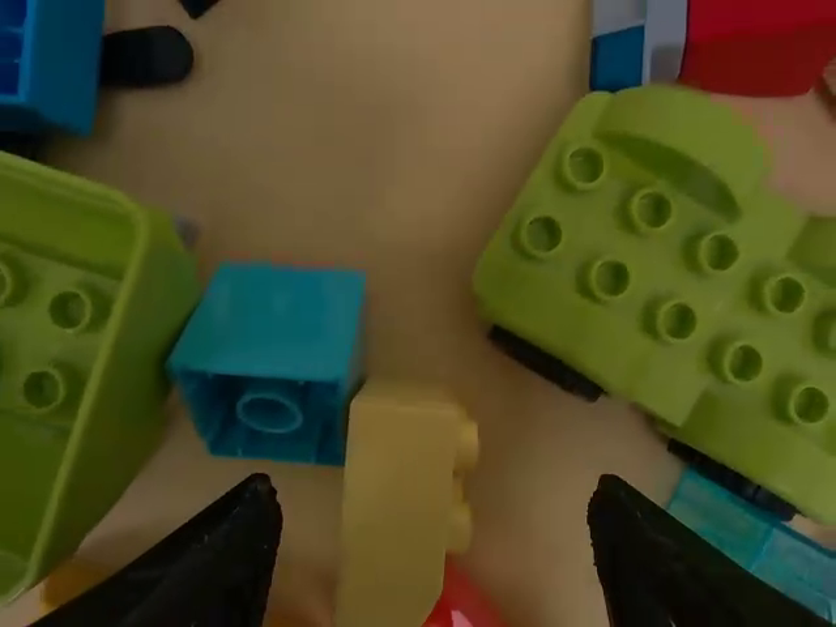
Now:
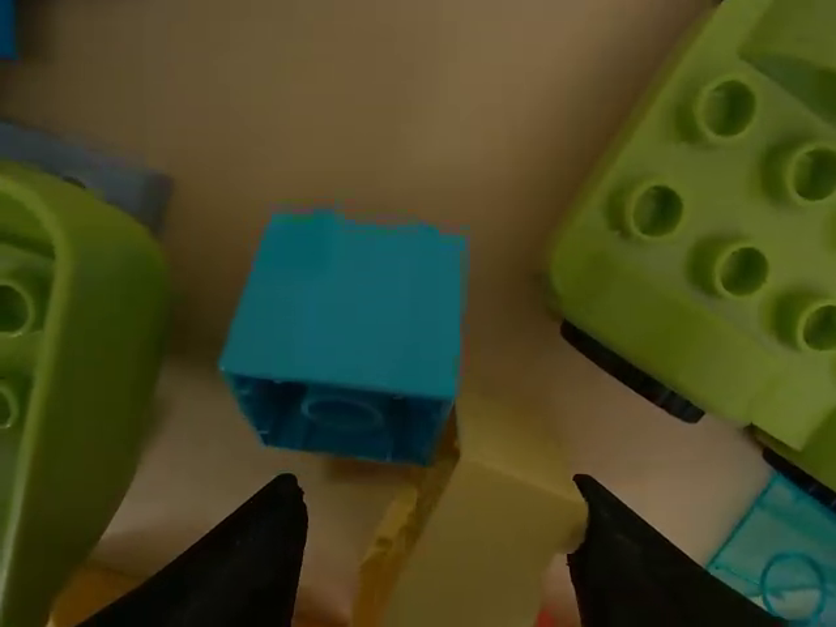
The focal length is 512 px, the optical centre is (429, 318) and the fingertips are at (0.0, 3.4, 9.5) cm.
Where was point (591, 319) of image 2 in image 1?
[502, 314]
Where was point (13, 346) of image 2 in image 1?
[66, 342]
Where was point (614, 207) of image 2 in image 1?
[514, 233]
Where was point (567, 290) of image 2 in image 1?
[487, 293]
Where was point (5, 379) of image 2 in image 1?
[57, 368]
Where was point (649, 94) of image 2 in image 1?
[537, 161]
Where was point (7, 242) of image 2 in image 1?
[71, 265]
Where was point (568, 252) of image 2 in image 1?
[484, 266]
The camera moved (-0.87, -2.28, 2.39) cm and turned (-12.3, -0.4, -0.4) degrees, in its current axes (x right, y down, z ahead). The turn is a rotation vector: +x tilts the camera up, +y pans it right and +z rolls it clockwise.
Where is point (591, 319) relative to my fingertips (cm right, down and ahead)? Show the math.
Match in image 1: (502, 314)
Lens distortion: small
Corrected for the turn = (502, 314) rotated by (12.3, 0.4, 0.4) degrees = (508, 203)
Disparity in y = 203 - 319 = -116 px
Pixels from centre = 203 - 318 = -115 px
Depth = (focal length · move down - pixels from centre · move ahead) / disparity = (512 · (-2.28) - (-115) · 2.39) / (-116) = (-1167.36 - (-274.85)) / (-116) = -892.51 / (-116) = 7.7 cm
Right of the camera = (x - centre x) · depth / focal length = (591 - 429) · 7.7 / 512 = 2.4 cm
Down from the camera = (y - centre y) · depth / focal length = (319 - 318) · 7.7 / 512 = 0.0 cm
Offset = (right, down, depth) - fingertips = (2.4, 0.0, 7.7) - (0.0, 3.4, 9.5) = (2.4, -3.4, -1.8) cm
Between the fingers? no
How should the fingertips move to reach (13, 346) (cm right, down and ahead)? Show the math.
Match in image 1: (66, 342)
Lens distortion: small
Corrected for the turn = (66, 342) rotated by (12.3, 0.4, 0.4) degrees = (67, 229)
Disparity in y = 229 - 346 = -117 px
Pixels from centre = 229 - 318 = -89 px
Depth = (focal length · move down - pixels from centre · move ahead) / disparity = (512 · (-2.28) - (-89) · 2.39) / (-117) = (-1167.36 - (-212.71)) / (-117) = -954.65 / (-117) = 8.2 cm
Right of the camera = (x - centre x) · depth / focal length = (13 - 429) · 8.2 / 512 = -6.7 cm
Down from the camera = (y - centre y) · depth / focal length = (346 - 318) · 8.2 / 512 = 0.4 cm
Offset = (right, down, depth) - fingertips = (-6.7, 0.4, 8.2) - (0.0, 3.4, 9.5) = (-6.7, -3.0, -1.3) cm
Between the fingers? no
